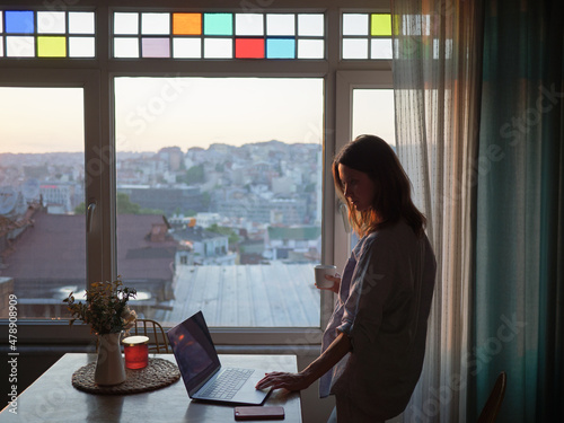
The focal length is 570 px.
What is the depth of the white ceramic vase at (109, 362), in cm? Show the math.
Edge pixels: (106, 334), (111, 386)
Real span ≈ 17.8 cm
Apparent span = √((111 − 106)² + (386 − 334)²) = 52 px
Depth = focal length × real span ÷ apparent span = 570 × 17.8 ÷ 52 = 195.1 cm
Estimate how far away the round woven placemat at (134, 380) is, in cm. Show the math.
Edge pixels: (71, 380), (180, 373)
Real span ≈ 38.3 cm
Apparent span = √((180 − 71)² + (380 − 373)²) = 109 px
Depth = focal length × real span ÷ apparent span = 570 × 38.3 ÷ 109 = 200.3 cm
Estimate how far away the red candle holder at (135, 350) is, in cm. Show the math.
Edge pixels: (135, 335), (135, 369)
Real span ≈ 12.7 cm
Apparent span = 369 − 335 = 34 px
Depth = focal length × real span ÷ apparent span = 570 × 12.7 ÷ 34 = 212.9 cm
